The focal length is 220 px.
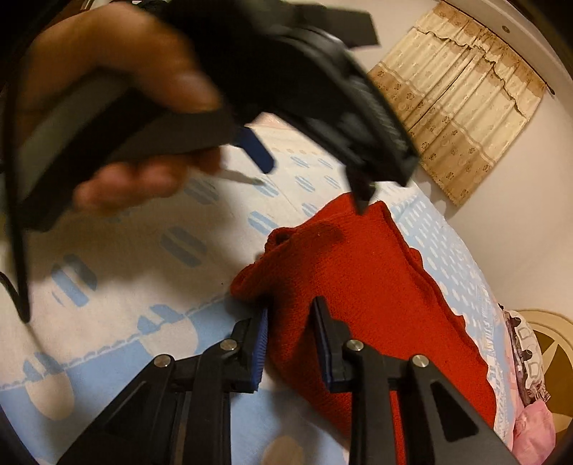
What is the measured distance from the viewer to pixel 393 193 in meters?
0.449

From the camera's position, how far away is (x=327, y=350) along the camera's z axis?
7.3cm

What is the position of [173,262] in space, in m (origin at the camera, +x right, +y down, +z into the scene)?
(-0.056, 0.007, 0.099)

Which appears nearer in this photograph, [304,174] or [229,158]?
[229,158]

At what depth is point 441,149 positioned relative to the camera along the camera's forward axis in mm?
1378

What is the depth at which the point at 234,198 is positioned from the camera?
0.501ft

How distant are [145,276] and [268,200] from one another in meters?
0.112

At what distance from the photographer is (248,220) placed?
5.78 inches

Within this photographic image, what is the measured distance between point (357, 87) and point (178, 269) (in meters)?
0.109

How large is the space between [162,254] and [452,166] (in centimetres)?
199.9

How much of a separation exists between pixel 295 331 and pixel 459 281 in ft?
1.469

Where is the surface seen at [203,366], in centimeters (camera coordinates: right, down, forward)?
(-2.7, 3.8, 6.1)

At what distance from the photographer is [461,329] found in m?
0.206

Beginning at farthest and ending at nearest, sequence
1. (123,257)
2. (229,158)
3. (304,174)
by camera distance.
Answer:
(304,174) → (229,158) → (123,257)

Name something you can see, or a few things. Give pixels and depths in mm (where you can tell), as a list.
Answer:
- red garment [362, 286]: 154 mm
- curtain [455, 97]

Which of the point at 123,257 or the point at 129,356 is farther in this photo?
the point at 123,257

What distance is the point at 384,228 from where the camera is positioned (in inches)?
9.20

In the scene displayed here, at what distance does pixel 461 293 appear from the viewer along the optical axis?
32.6 cm
